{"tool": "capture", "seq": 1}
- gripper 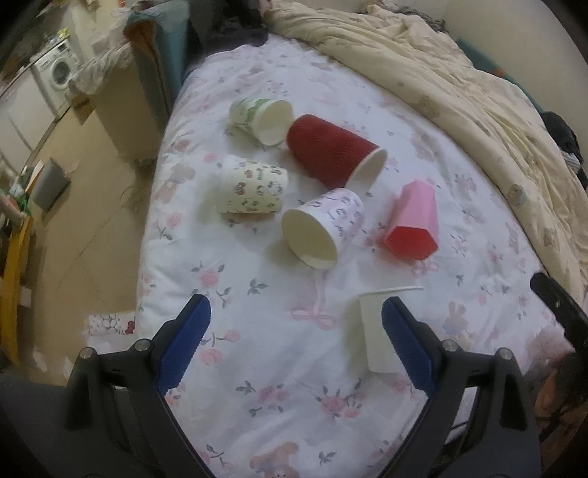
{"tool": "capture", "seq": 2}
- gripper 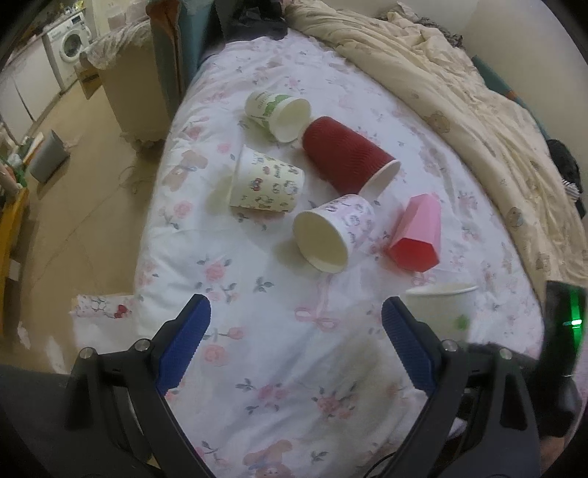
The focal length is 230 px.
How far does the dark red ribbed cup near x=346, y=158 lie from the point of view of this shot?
approximately 0.252 m
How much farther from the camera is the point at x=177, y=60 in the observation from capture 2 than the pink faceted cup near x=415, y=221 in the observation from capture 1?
0.051 m
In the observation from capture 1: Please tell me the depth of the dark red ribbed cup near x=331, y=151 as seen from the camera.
approximately 0.249 m
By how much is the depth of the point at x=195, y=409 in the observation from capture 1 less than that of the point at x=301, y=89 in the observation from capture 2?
0.236 m
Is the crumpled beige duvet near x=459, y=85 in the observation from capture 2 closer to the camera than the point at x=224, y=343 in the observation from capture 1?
no
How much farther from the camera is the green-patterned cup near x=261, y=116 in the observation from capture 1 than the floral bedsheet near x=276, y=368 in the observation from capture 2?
0.081 m
